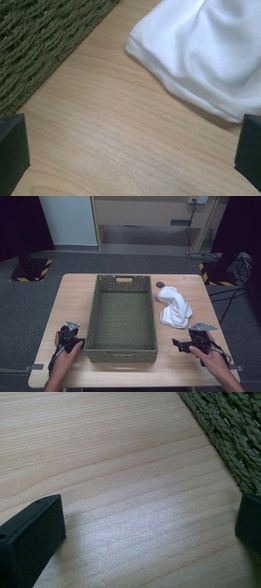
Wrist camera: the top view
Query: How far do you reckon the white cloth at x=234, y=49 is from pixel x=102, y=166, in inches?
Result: 4.6 in.
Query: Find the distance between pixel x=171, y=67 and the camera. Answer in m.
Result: 0.173 m.
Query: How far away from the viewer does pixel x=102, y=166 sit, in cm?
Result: 15.0 cm.
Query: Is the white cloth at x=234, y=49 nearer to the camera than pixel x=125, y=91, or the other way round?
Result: The white cloth at x=234, y=49.
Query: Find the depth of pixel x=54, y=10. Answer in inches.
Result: 6.7 in.
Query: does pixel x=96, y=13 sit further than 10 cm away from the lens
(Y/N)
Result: Y.
